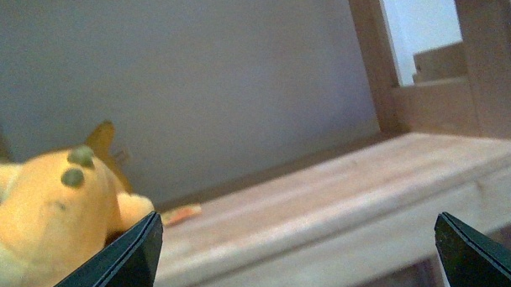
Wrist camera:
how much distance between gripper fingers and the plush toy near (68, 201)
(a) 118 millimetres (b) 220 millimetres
b
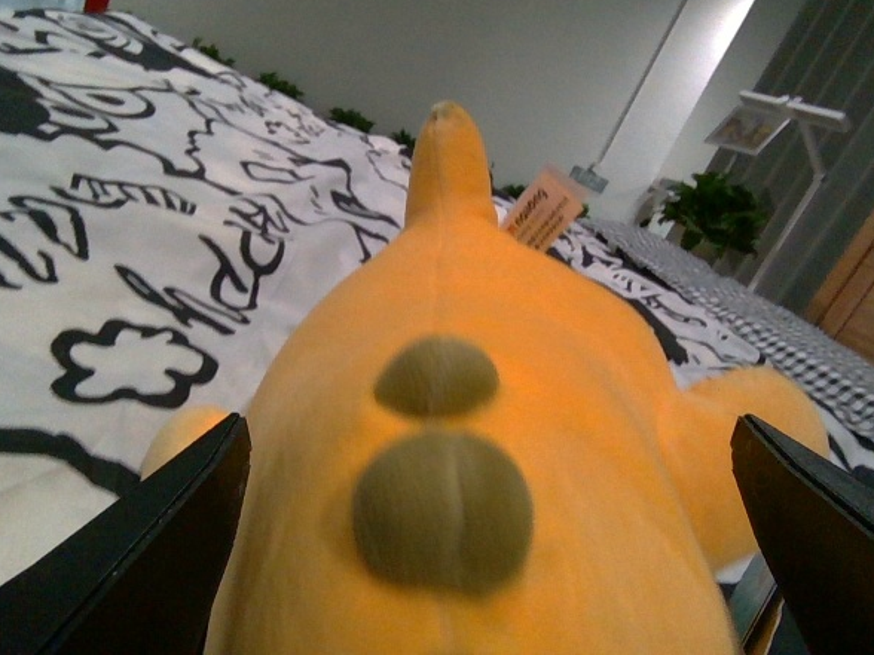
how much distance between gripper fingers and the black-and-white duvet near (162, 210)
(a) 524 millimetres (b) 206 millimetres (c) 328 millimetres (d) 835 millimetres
c
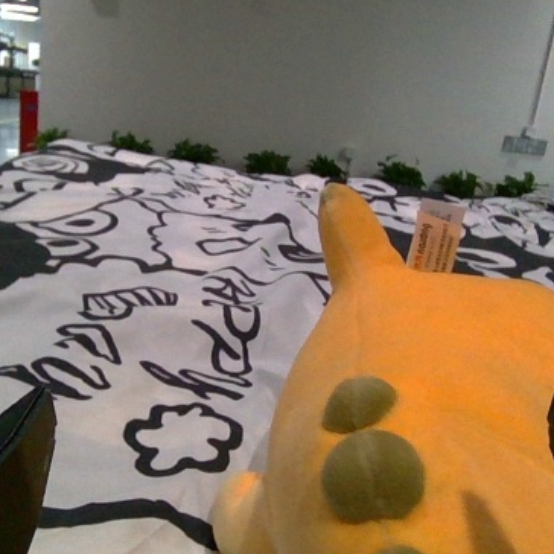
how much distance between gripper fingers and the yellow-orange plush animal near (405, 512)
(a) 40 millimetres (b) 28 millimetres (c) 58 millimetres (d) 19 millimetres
a
